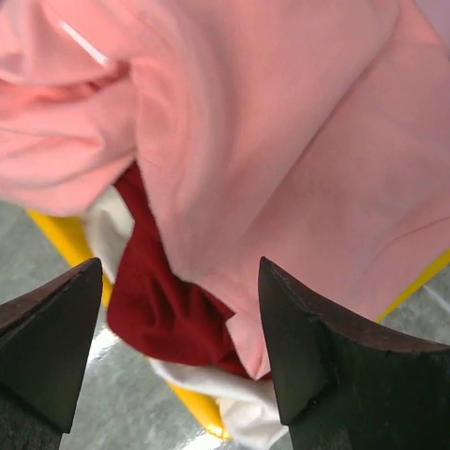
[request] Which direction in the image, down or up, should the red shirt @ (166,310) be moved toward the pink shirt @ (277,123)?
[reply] up
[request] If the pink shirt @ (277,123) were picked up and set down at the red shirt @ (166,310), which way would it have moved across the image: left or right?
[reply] left
